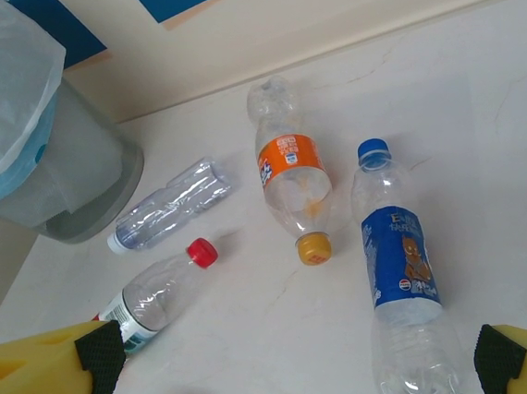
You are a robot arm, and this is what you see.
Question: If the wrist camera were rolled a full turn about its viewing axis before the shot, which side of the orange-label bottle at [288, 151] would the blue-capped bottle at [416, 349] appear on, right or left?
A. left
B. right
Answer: B

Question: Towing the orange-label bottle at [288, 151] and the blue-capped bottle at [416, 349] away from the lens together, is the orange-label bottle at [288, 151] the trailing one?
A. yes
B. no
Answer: B

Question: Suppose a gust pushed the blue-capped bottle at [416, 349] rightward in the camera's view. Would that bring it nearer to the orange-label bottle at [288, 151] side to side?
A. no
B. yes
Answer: A

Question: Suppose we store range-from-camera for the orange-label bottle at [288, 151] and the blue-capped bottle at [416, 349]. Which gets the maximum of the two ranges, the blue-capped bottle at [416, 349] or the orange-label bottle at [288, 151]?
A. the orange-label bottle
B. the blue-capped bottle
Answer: A

